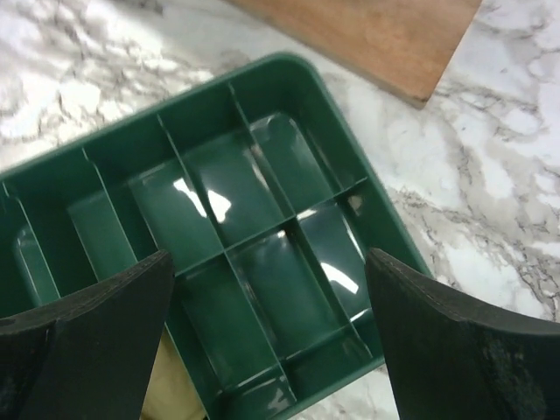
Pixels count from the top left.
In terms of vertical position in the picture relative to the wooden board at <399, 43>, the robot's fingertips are further down.
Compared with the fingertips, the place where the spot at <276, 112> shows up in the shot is higher.
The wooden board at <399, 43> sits 30.8 cm from the gripper's fingertips.
